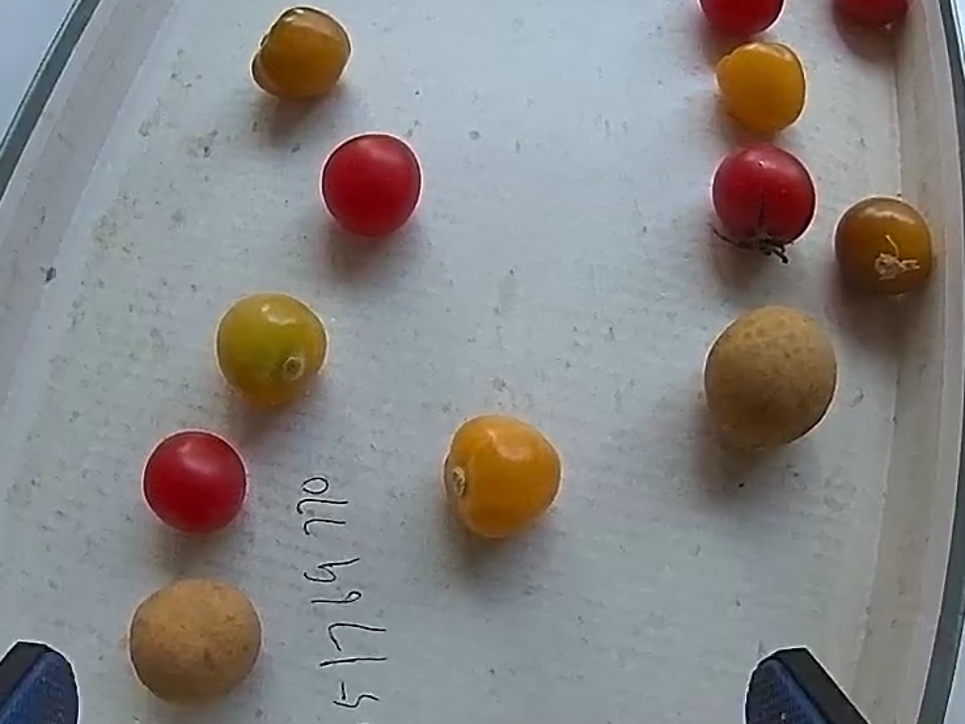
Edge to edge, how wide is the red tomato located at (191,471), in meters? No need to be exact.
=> 0.02 meters or so.
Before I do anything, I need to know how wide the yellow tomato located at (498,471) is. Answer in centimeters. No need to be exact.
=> Somewhere near 2 centimeters.
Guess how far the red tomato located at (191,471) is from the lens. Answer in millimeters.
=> About 151 millimeters.
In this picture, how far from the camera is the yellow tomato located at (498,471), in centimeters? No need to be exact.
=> It's roughly 14 centimeters from the lens.
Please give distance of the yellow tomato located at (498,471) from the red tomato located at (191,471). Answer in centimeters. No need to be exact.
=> Around 6 centimeters.
